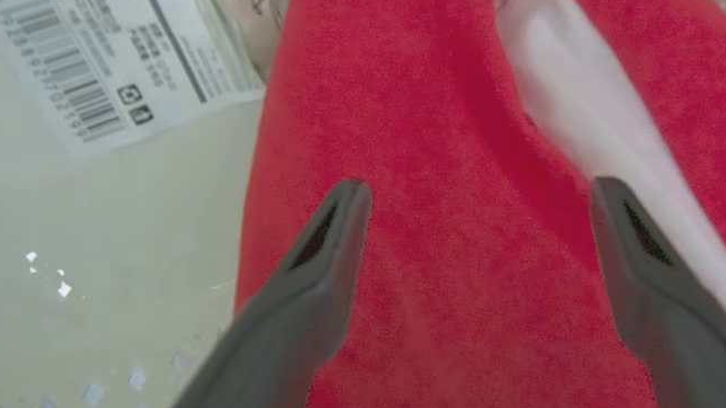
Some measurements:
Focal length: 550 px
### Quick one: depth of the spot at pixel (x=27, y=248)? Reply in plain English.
I'd say 173 millimeters.

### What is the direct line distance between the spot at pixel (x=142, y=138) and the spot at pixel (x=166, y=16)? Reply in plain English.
Looks like 36 millimeters.

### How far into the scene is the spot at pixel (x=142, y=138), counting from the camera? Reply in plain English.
That's 166 millimeters.

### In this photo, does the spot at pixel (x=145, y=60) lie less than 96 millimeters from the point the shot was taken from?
no

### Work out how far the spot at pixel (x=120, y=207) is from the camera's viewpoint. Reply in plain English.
Estimated at 175 millimeters.

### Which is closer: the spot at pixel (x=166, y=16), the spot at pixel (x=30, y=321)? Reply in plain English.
The spot at pixel (x=166, y=16) is nearer.

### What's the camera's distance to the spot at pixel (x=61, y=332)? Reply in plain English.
189 millimeters from the camera.

